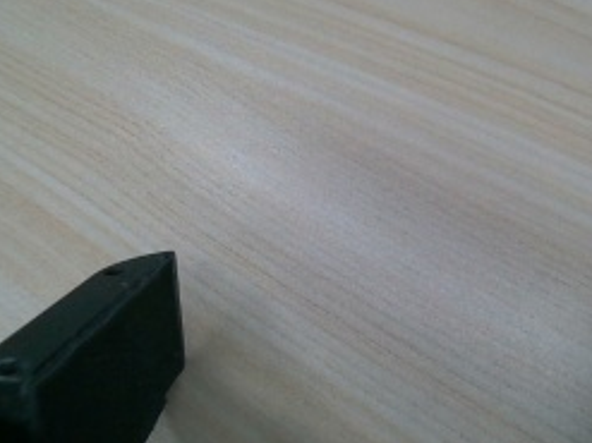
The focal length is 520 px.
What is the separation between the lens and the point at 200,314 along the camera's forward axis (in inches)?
4.31

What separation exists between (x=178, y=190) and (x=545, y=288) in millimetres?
84

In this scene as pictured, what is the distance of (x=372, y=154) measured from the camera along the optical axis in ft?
0.402

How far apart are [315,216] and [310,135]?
2.3 centimetres

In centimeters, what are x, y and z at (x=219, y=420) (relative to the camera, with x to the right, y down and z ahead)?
(-1.4, 3.7, 9.9)

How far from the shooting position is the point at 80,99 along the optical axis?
14.1 cm

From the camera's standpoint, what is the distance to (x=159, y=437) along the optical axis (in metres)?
0.099

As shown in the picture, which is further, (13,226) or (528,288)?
(13,226)

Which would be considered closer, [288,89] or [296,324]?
[296,324]

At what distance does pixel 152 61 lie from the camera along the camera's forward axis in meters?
0.144

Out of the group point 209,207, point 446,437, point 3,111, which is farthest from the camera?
point 3,111

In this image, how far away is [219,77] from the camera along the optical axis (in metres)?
0.139

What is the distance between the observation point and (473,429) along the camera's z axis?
0.299 ft

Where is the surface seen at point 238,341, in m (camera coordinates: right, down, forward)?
(-0.011, 0.024, 0.106)

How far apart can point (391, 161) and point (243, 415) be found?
0.209 ft

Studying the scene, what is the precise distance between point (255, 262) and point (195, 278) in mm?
13

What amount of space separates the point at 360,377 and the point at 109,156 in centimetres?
7.9

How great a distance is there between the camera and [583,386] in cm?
9.2

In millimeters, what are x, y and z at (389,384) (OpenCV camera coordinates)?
(18, 31, 97)

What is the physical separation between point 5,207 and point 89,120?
2.8 cm

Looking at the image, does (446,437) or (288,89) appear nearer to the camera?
(446,437)

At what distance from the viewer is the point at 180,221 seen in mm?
120

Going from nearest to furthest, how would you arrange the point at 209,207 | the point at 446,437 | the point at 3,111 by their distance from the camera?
the point at 446,437
the point at 209,207
the point at 3,111
